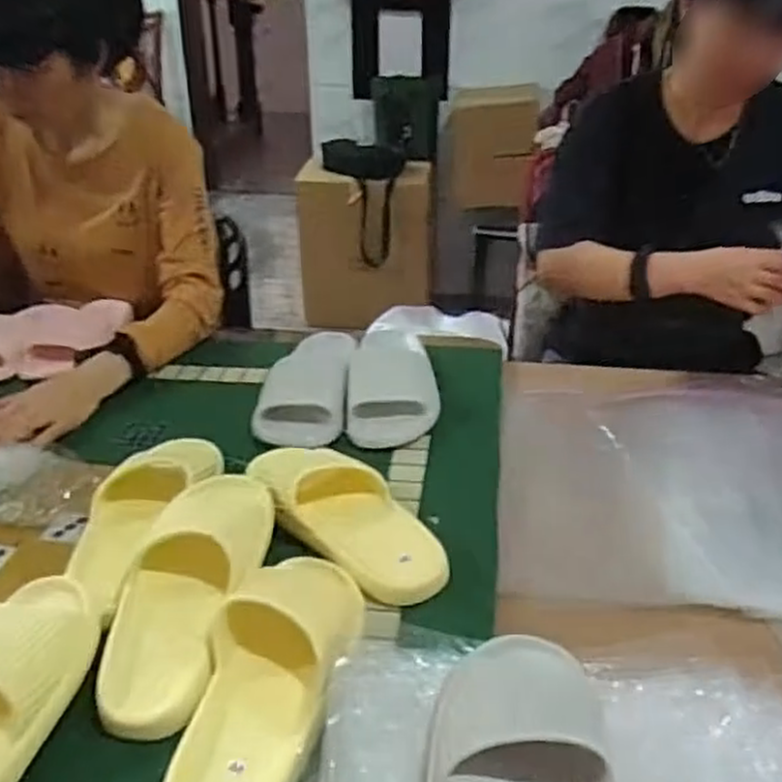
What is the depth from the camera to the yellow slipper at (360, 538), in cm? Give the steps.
Edge pixels: (270, 450), (441, 590)
True size parallel to the image plane ≈ 21.7 cm
Apparent size = √((441 − 270)² + (590 − 450)²) = 221 px
Focal length ≈ 750 px
Depth = focal length × true size ÷ apparent size = 750 × 21.7 ÷ 221 = 73.6 cm
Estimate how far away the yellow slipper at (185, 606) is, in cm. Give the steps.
Edge pixels: (238, 474), (118, 737)
True size parallel to the image plane ≈ 24.4 cm
Apparent size = √((238 − 118)² + (737 − 474)²) = 289 px
Depth = focal length × true size ÷ apparent size = 750 × 24.4 ÷ 289 = 63.3 cm
